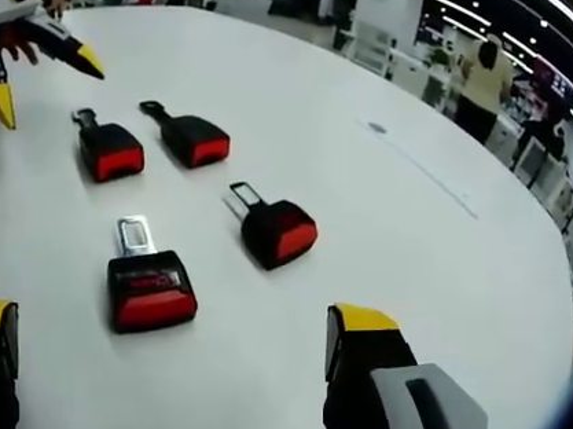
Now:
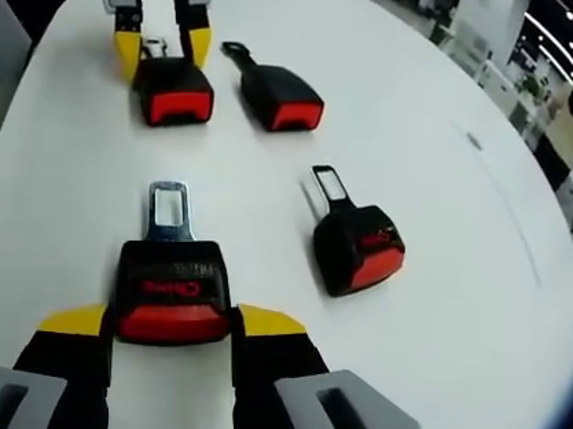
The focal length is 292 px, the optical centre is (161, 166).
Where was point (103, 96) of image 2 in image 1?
[56, 165]
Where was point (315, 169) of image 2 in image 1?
[232, 187]
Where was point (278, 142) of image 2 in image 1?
[199, 174]
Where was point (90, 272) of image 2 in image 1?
[85, 296]
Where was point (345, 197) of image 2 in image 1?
[259, 200]
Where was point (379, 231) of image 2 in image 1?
[290, 216]
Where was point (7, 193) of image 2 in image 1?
[0, 253]
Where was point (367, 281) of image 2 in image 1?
[289, 252]
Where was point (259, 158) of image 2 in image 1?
[187, 190]
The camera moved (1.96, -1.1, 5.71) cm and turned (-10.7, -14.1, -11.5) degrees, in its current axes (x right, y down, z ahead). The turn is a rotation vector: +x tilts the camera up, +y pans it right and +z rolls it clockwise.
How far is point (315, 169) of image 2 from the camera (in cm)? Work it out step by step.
Same point in image 1: (232, 187)
Lens distortion: too large to triangulate
Estimated depth ≈ 18.9 cm
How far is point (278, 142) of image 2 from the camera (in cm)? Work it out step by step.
Same point in image 1: (199, 174)
Lens distortion: too large to triangulate
Estimated depth ≈ 21.6 cm
